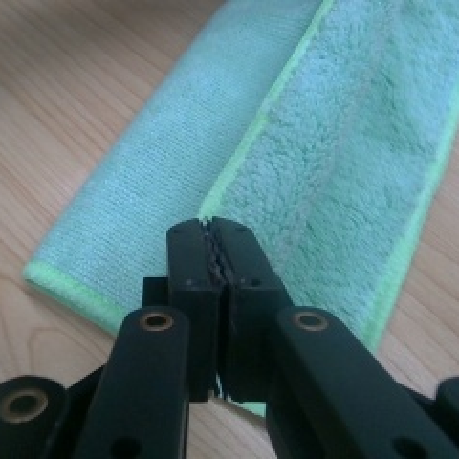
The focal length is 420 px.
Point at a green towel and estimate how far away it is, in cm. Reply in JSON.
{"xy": [287, 138], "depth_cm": 16.2}
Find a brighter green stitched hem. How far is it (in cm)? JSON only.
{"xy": [100, 310], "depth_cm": 14.8}
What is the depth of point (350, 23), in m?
0.183
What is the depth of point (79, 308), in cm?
15.0
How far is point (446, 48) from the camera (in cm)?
20.2
